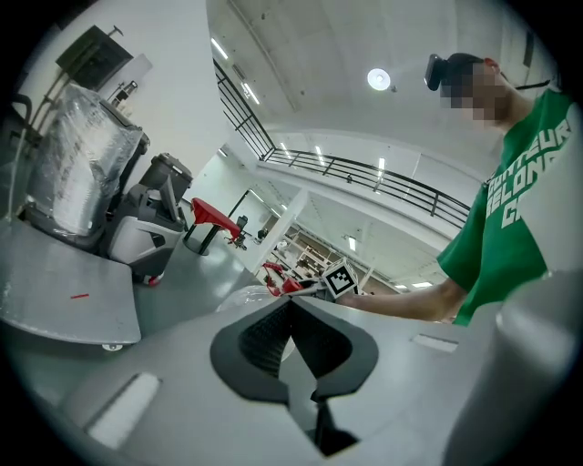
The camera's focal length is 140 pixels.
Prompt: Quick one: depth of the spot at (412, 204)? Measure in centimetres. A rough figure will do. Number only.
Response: 228

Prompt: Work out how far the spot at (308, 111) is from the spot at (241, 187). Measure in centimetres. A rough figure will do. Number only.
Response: 439

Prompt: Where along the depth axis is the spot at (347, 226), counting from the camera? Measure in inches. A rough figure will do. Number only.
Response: 167

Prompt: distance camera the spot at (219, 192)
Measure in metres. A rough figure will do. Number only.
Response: 5.21

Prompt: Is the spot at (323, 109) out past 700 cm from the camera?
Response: No

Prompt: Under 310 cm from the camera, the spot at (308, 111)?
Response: No

